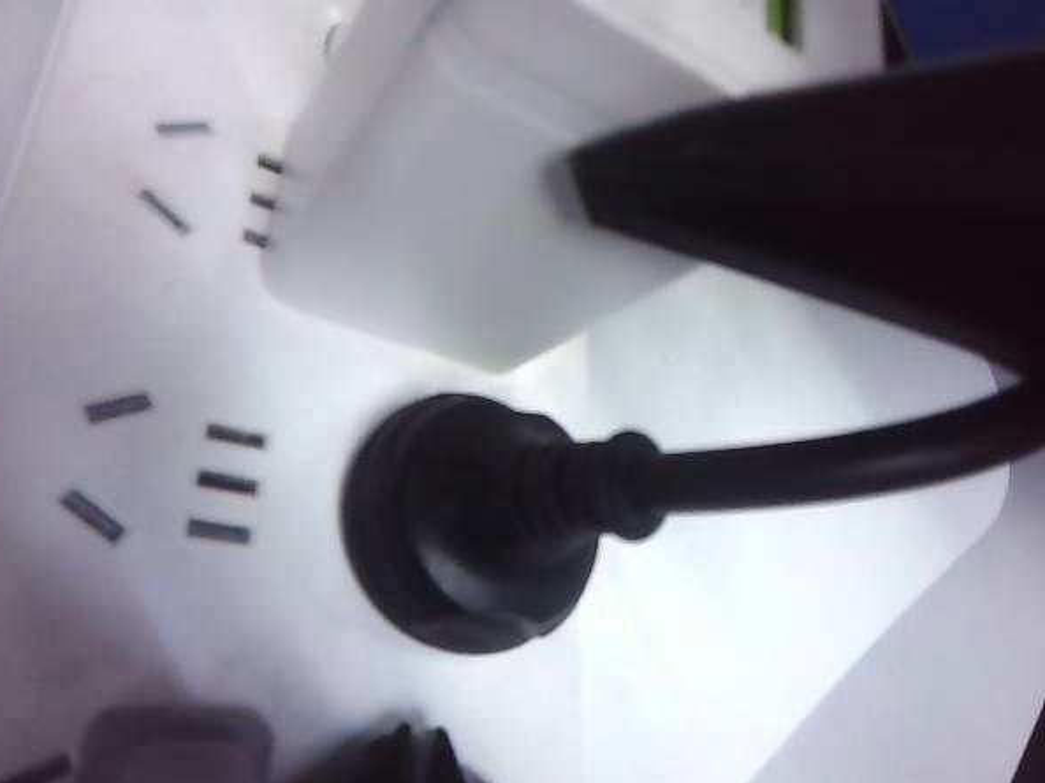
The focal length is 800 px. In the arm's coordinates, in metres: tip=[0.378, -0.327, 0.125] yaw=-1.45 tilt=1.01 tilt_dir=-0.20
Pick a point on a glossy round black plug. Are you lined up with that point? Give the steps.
Glossy round black plug: pixel (456, 523)
Where the gripper would land if lowered straight down: (394, 746)
Error right in the picture ~ 0.000 m
Error up in the picture ~ 0.025 m
Picture right, in the arm's axes = (cos(yaw), sin(yaw)) = (cos(-1.45), sin(-1.45)) = (0.121, -0.993)
Picture up, in the arm's axes = (-sin(yaw), cos(yaw)) = (0.993, 0.121)
Move = error right * picture right + error up * picture up = 0.000 * (0.121, -0.993) + 0.025 * (0.993, 0.121) = (0.025, 0.003) m
Target = tip + move = (0.378, -0.327) + (0.025, 0.003) = (0.403, -0.324) m
Distance to move = sqrt(0.025**2 + 0.003**2) = 0.025 m
Lined up (within 0.02 m)? 0.025 >= 0.02, so no
